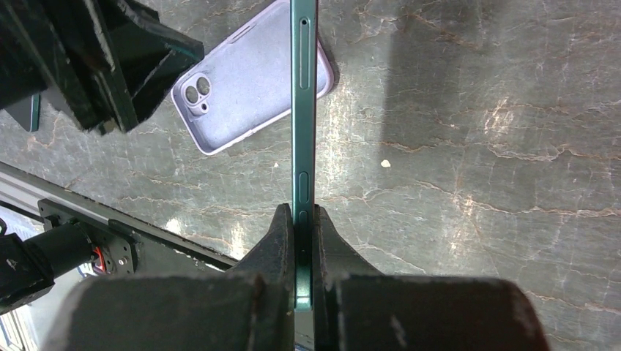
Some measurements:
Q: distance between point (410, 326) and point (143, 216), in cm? The distance is about 42.7 centimetres.
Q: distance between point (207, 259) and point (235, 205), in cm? The distance is about 9.3 centimetres.
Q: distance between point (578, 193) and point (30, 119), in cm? The distance is about 59.7 centimetres.
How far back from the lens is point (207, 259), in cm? Point (207, 259) sits about 37.1 centimetres away.
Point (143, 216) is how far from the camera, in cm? Maybe 39.6 centimetres.
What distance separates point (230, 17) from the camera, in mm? Its depth is about 259 millimetres.
